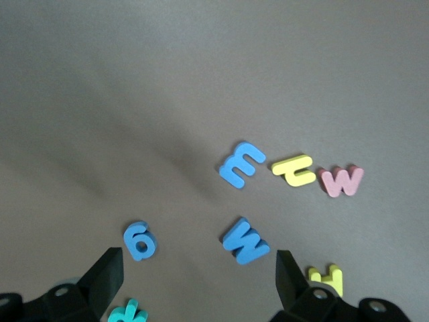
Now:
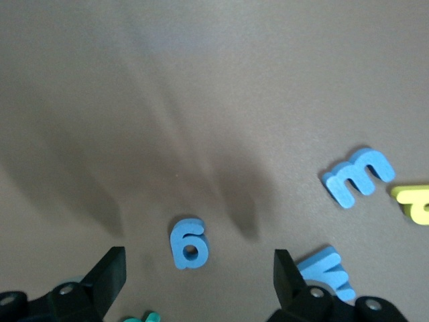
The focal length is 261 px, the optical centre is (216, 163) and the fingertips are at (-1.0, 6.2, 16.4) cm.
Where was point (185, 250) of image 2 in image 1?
[138, 245]
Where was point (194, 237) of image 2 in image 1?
[141, 235]
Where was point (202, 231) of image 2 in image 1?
[145, 229]
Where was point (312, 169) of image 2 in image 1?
[209, 165]
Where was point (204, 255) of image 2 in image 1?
[152, 247]
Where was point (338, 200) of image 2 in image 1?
[232, 183]
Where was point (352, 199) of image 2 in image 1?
[242, 180]
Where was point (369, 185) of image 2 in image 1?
[250, 168]
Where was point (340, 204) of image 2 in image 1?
[235, 186]
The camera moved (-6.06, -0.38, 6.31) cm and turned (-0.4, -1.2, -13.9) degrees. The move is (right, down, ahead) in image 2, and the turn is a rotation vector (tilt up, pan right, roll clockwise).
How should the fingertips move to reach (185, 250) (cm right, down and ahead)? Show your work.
In image 1: (138, 245)
Lens distortion: small
With the camera's turn undone = (138, 245) rotated by (0.4, 1.2, 13.9) degrees = (127, 222)
Disparity in x = 127 - 185 = -58 px
Pixels from centre = 127 - 216 = -89 px
Depth = (focal length · move right - pixels from centre · move ahead) / disparity = (261 · (-6.06) - (-89) · 6.31) / (-58) = (-1581.66 - (-561.59)) / (-58) = -1020.07 / (-58) = 17.6 cm
Right of the camera = (x - centre x) · depth / focal length = (185 - 216) · 17.6 / 261 = -2.1 cm
Down from the camera = (y - centre y) · depth / focal length = (250 - 163) · 17.6 / 261 = 5.9 cm
Offset = (right, down, depth) - fingertips = (-2.1, 5.9, 17.6) - (-1.0, 6.2, 16.4) = (-1.1, -0.3, 1.2) cm
If I closed now, would that point be between the fingertips? maybe
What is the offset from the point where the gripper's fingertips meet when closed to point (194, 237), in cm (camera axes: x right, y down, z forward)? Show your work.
In image 1: (141, 235)
Lens distortion: small
With the camera's turn undone = (141, 235) rotated by (0.4, 1.2, 13.9) degrees = (132, 213)
Disparity in x = 132 - 194 = -62 px
Pixels from centre = 132 - 216 = -84 px
Depth = (focal length · move right - pixels from centre · move ahead) / disparity = (261 · (-6.06) - (-84) · 6.31) / (-62) = (-1581.66 - (-530.04)) / (-62) = -1051.62 / (-62) = 17.0 cm
Right of the camera = (x - centre x) · depth / focal length = (194 - 216) · 17.0 / 261 = -1.4 cm
Down from the camera = (y - centre y) · depth / focal length = (237 - 163) · 17.0 / 261 = 4.8 cm
Offset = (right, down, depth) - fingertips = (-1.4, 4.8, 17.0) - (-1.0, 6.2, 16.4) = (-0.4, -1.4, 0.6) cm
If I closed now, would that point be between the fingertips? maybe
